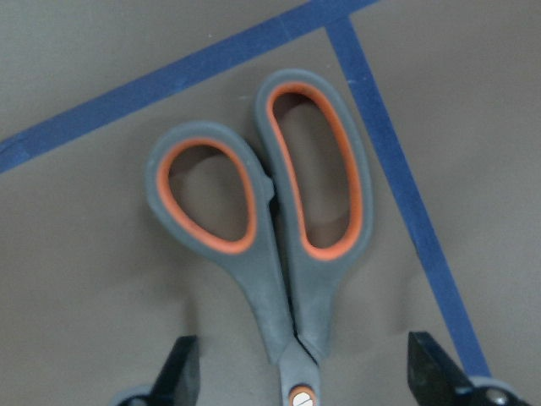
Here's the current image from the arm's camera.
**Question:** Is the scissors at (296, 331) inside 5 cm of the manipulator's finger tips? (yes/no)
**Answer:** yes

